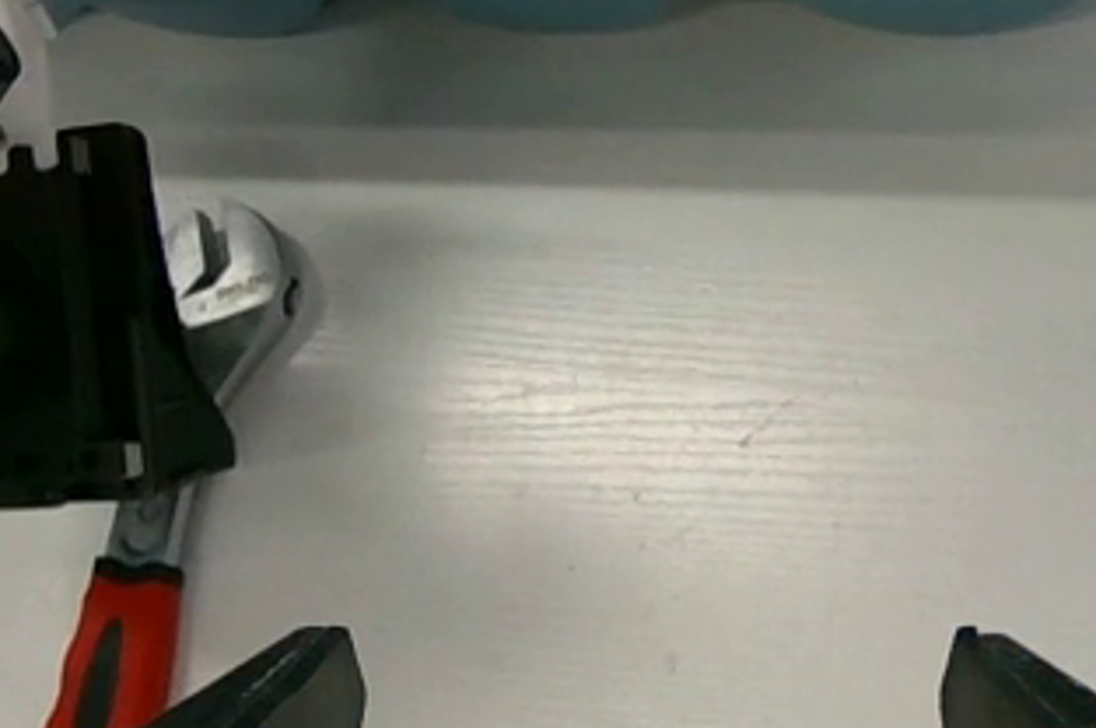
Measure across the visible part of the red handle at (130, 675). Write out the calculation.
True size ≈ 3.2 cm
Opposite edges: (68, 658), (169, 687)
Size in pixels = √((169 - 68)² + (687 - 658)²) = 105 px
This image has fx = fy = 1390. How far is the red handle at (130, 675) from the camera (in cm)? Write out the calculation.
Depth = focal length · true size / size in pixels = 1390 · 3.2 / 105 = 42.4 cm
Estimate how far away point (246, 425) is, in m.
0.447
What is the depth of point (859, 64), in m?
0.424
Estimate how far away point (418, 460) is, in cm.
42.8
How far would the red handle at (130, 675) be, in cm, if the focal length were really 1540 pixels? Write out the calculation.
Depth = focal length · true size / size in pixels = 1540 · 3.2 / 105 = 46.9 cm
